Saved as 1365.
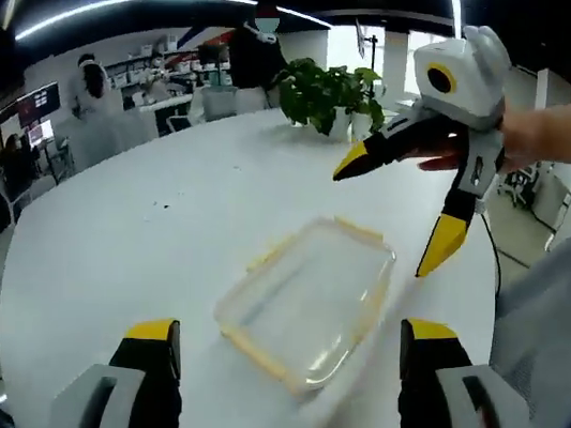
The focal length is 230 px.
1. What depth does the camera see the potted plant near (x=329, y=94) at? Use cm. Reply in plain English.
Seen from the camera, the potted plant near (x=329, y=94) lies at a depth of 64 centimeters.
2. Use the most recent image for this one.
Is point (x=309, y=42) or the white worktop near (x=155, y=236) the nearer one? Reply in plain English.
Looking at point (x=309, y=42) and the white worktop near (x=155, y=236), the camera sits closer to the white worktop near (x=155, y=236).
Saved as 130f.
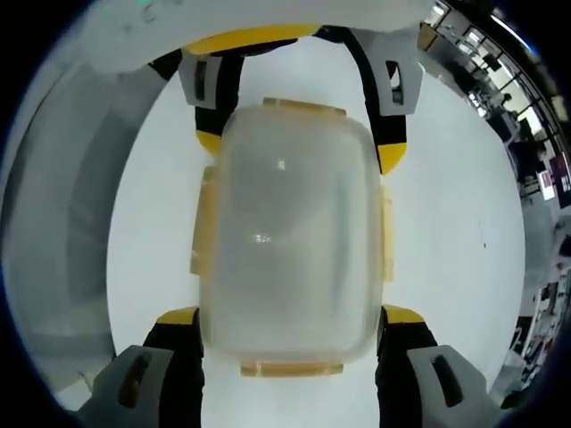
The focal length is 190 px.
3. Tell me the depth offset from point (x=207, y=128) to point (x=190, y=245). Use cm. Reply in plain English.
Point (x=190, y=245) is more remote from the camera than point (x=207, y=128) by 5 centimeters.
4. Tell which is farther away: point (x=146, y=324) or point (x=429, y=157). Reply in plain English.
Comparing point (x=146, y=324) with point (x=429, y=157), the object at greater depth is point (x=429, y=157).
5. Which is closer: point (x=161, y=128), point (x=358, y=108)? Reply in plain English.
Comparing how far point (x=161, y=128) and point (x=358, y=108) are from the camera, the nearer is point (x=161, y=128).
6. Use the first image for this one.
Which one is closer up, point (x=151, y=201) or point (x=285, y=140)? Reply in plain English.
Of point (x=151, y=201) and point (x=285, y=140), nearest the camera position is point (x=151, y=201).
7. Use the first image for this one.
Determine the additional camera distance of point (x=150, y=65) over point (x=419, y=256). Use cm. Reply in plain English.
The depth gap between point (x=419, y=256) and the farther point (x=150, y=65) is 226 centimeters.
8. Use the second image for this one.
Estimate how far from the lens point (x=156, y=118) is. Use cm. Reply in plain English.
Point (x=156, y=118) sits 18 centimeters from the camera.
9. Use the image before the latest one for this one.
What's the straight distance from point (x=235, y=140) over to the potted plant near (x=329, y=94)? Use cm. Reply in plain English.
In the real scene, point (x=235, y=140) and the potted plant near (x=329, y=94) are separated by 37 centimeters, point to point.
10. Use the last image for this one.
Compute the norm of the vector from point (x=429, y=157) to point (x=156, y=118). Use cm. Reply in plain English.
Point (x=156, y=118) lies at a distance from point (x=429, y=157) of about 40 centimeters.
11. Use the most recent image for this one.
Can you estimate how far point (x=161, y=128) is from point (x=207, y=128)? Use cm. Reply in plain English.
As the crow flies, point (x=207, y=128) to point (x=161, y=128) is 13 centimeters.
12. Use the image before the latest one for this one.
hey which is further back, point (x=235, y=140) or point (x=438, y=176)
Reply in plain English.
Depth comparison of point (x=235, y=140) and point (x=438, y=176): the farther is point (x=235, y=140).
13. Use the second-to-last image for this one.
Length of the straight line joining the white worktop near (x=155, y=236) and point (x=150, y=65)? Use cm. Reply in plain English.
Between the white worktop near (x=155, y=236) and point (x=150, y=65), the distance is 384 centimeters.
